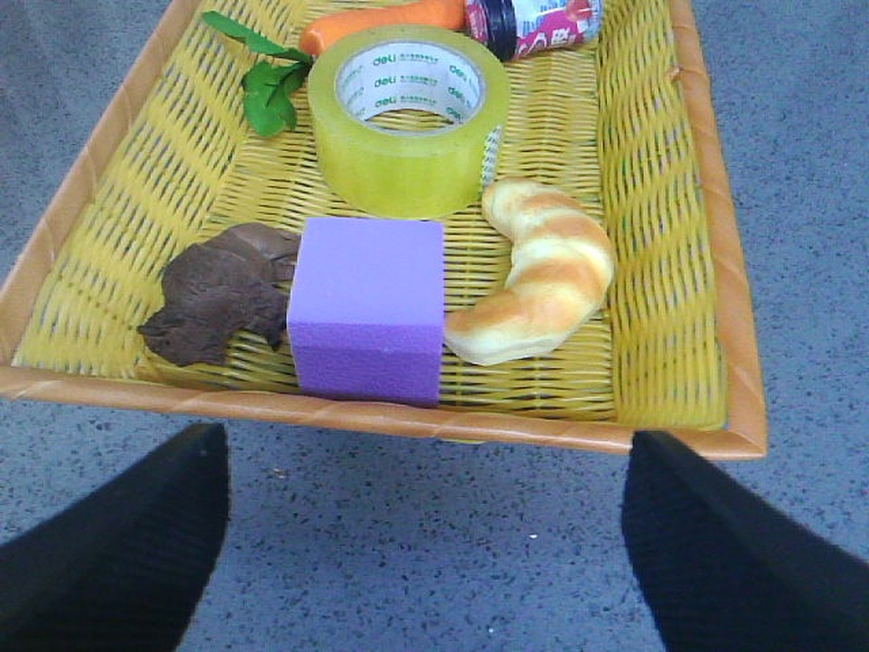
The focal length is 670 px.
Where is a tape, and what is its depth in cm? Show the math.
Position in the image: (390, 173)
Endpoints: (312, 121), (504, 121)
Span in pixels = 504 - 312 = 192 px
True span ≈ 10.0 cm
Distance = focal length * true span / span in pixels = 670 * 10.0 / 192 = 34.9 cm
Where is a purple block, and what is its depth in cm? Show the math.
Position in the image: (367, 298)
Endpoints: (290, 307), (443, 314)
Span in pixels = sqrt((443 - 290)^2 + (314 - 307)^2) = 153 px
True span ≈ 5.9 cm
Distance = focal length * true span / span in pixels = 670 * 5.9 / 153 = 25.8 cm
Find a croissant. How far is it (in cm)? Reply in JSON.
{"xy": [557, 284], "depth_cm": 30.3}
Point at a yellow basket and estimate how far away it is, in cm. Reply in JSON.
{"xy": [611, 122], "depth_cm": 40.8}
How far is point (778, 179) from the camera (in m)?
0.413
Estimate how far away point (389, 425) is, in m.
0.227
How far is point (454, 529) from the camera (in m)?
0.281
